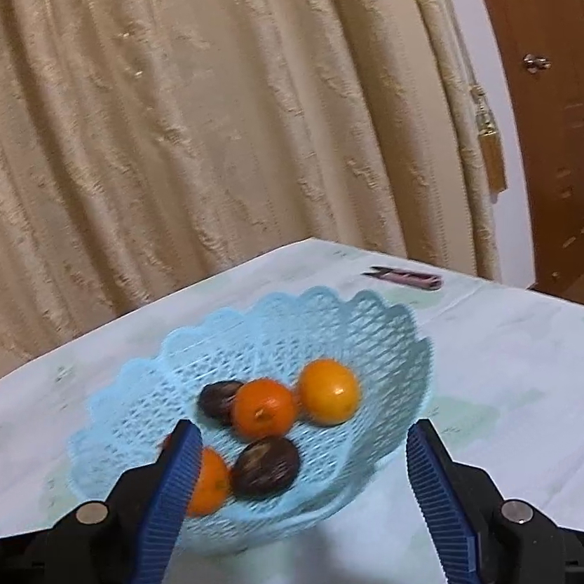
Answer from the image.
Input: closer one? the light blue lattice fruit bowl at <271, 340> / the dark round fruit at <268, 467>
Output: the dark round fruit
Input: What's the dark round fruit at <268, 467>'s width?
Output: 3.7 centimeters
